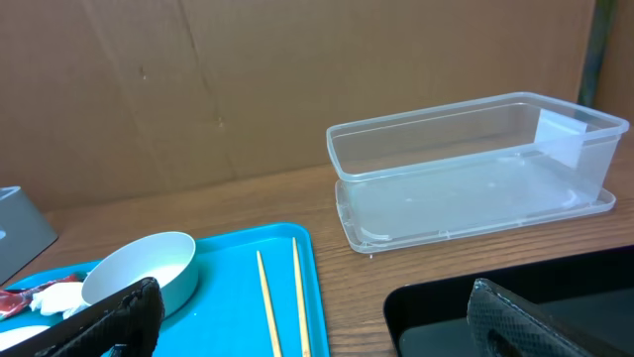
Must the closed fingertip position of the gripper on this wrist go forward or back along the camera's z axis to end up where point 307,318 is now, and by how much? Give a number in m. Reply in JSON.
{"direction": "forward", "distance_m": 0.209}

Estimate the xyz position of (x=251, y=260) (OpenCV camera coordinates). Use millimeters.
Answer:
(-79, 104, 404)

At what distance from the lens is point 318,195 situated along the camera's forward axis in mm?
531

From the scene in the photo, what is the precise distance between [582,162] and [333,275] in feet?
0.999

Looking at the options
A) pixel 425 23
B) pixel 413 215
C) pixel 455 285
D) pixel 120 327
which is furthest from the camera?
pixel 425 23

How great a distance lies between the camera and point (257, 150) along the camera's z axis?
621 mm

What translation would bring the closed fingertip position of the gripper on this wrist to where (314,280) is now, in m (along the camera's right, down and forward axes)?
(0.001, 0.072, 0.238)

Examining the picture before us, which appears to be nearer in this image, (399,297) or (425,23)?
(399,297)

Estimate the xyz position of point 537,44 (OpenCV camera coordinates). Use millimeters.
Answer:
(389, -232, 554)

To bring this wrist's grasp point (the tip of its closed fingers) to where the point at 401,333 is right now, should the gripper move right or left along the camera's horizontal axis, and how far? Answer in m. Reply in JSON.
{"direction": "right", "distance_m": 0.076}

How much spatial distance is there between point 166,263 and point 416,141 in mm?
396

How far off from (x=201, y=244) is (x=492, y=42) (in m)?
0.575

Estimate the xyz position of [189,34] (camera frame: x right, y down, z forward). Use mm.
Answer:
(-203, -233, 522)

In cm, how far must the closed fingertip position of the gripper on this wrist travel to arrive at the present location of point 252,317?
25.7

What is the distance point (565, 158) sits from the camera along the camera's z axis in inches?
13.65

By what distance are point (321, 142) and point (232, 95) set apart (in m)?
0.184

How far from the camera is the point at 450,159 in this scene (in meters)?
0.332

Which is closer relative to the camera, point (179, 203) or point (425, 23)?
point (425, 23)

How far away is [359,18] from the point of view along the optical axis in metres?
0.523

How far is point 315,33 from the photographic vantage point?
53.0 cm

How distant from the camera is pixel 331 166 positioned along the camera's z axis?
628 millimetres

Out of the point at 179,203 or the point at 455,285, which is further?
the point at 179,203

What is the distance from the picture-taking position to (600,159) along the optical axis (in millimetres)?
352

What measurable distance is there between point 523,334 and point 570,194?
0.402 meters

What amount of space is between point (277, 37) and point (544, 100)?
412mm

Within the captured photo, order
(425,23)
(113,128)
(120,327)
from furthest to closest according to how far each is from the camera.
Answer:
(113,128), (425,23), (120,327)

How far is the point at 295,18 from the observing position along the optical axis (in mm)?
519
